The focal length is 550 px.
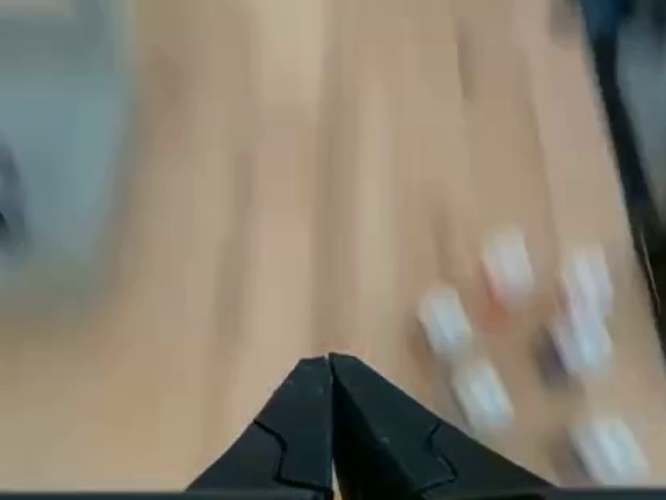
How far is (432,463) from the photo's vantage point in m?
0.064

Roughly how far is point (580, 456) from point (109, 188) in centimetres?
28.8

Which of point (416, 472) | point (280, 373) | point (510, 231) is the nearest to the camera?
point (416, 472)

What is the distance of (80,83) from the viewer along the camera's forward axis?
35.1 cm

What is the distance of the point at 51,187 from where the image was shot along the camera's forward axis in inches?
12.16

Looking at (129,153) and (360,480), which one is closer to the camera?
(360,480)

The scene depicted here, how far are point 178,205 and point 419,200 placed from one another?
143mm

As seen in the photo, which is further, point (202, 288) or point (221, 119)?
point (221, 119)

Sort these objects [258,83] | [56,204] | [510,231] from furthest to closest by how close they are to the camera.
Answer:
[258,83]
[510,231]
[56,204]

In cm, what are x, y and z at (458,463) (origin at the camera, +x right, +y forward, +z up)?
(1.4, 6.5, -2.5)

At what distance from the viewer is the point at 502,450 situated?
27.1 cm

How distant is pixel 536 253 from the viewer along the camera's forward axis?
12.97 inches

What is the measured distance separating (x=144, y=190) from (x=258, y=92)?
0.342ft

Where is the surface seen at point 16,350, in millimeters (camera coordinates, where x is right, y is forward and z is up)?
(-161, 260, -51)

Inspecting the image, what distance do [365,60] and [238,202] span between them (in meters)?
0.148

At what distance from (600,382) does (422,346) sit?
0.093 metres

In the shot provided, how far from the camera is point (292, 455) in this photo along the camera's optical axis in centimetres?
6.5

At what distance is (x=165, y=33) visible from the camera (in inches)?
15.09

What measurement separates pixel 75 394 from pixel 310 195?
17.0 centimetres

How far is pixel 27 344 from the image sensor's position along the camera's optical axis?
0.263 m

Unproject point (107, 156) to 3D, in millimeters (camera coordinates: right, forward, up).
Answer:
(-138, 325, 57)

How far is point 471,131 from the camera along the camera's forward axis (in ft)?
1.214

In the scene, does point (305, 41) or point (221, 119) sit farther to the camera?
point (305, 41)
